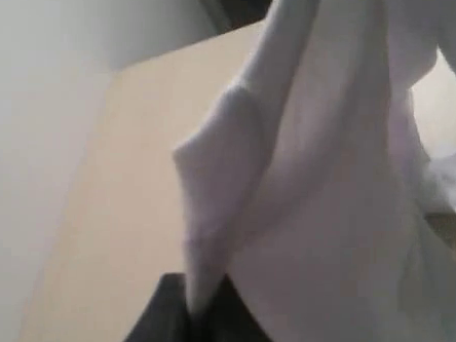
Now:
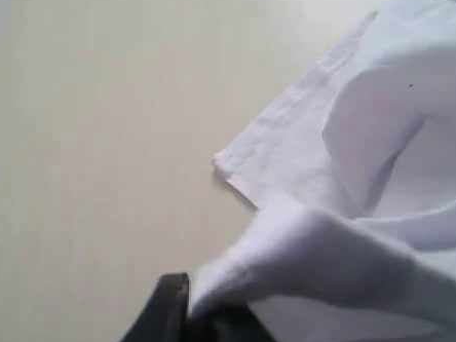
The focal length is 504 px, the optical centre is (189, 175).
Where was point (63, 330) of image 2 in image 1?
out of view
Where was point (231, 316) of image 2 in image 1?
on the gripper
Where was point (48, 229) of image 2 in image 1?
out of view
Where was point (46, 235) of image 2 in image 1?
out of view
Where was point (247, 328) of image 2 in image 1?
on the gripper
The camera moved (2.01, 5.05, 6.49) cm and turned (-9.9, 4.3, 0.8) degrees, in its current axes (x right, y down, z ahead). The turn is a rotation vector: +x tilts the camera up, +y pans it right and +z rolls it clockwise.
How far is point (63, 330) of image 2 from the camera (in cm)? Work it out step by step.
Match in image 1: out of view, so can't triangulate
Estimated depth ≈ 40.3 cm
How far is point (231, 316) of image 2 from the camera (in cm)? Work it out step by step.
Match in image 1: it moves with the camera, so can't triangulate
Estimated depth ≈ 9.3 cm
